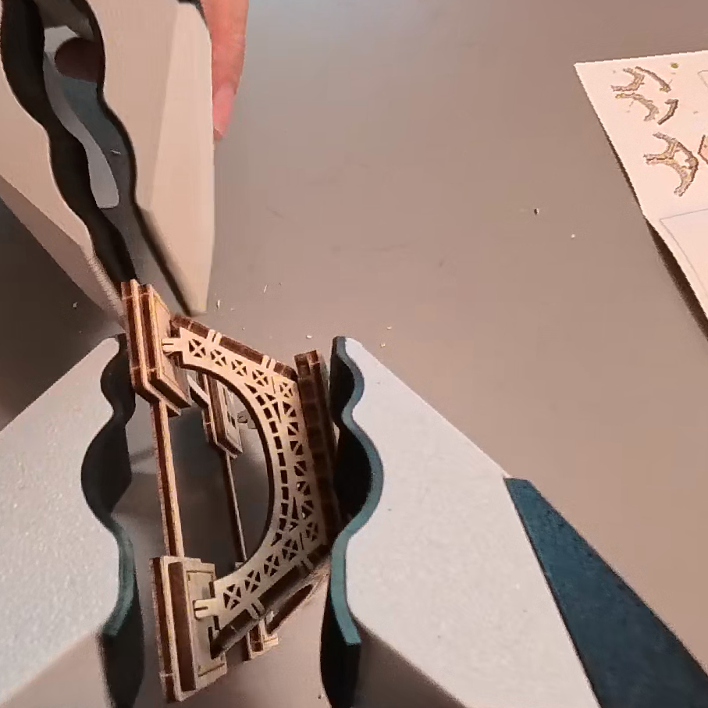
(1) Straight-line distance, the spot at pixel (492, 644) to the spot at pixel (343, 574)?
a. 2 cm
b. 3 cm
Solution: a. 2 cm
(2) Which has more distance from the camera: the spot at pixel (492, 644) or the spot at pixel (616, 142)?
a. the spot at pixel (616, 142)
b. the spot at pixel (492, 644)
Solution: a. the spot at pixel (616, 142)
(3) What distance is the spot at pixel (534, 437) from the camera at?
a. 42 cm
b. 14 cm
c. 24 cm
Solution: c. 24 cm
